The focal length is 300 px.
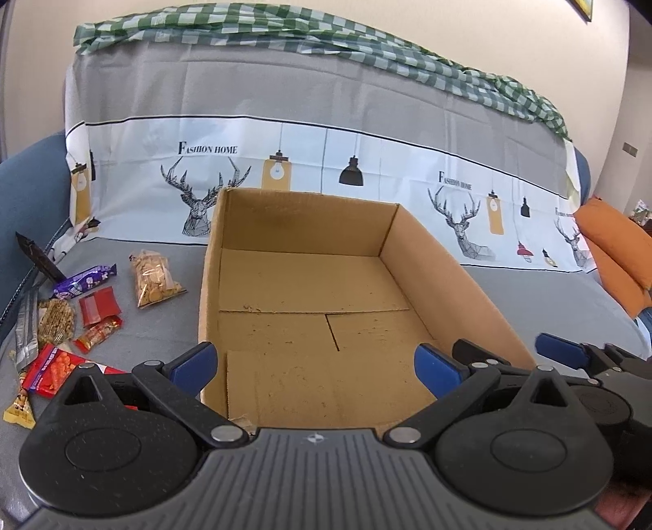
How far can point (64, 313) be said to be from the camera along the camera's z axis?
10.91 inches

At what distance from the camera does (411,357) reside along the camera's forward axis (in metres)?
0.351

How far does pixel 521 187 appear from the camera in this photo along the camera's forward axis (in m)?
0.811

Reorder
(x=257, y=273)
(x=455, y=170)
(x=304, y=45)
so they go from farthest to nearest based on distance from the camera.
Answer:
(x=455, y=170), (x=304, y=45), (x=257, y=273)

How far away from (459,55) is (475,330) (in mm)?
915

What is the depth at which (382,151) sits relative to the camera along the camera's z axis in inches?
26.07

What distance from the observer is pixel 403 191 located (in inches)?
27.30

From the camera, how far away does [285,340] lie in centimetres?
34.3

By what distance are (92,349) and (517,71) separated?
1421 millimetres

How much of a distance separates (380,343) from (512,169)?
80.6cm

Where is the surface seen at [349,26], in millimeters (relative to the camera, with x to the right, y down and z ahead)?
(83, -674, 620)

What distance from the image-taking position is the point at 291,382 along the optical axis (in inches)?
11.65

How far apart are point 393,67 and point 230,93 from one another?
388mm

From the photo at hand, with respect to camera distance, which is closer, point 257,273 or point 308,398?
point 308,398

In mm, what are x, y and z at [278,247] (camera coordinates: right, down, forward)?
(-63, -40, 475)

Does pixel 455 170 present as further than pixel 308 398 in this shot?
Yes

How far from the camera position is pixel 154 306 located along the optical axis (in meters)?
0.364

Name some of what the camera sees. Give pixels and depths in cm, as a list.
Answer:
- corrugated cardboard box [310,228]: 46.5 cm
